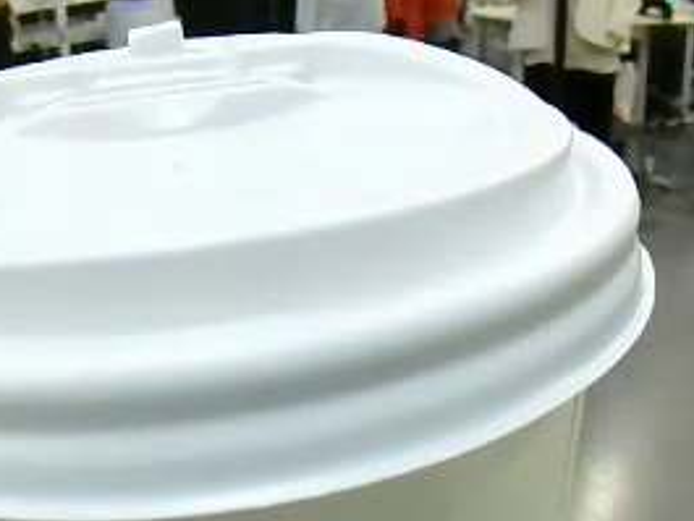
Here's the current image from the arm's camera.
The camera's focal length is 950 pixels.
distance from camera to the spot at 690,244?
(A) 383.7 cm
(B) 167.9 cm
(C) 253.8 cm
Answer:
A
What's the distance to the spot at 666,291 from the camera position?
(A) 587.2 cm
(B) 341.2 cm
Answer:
B
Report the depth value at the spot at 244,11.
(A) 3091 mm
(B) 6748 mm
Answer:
B
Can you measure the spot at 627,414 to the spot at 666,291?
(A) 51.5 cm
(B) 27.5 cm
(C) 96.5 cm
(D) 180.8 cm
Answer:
C
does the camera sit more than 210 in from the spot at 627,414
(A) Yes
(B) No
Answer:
B
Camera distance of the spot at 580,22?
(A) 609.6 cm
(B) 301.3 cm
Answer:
B
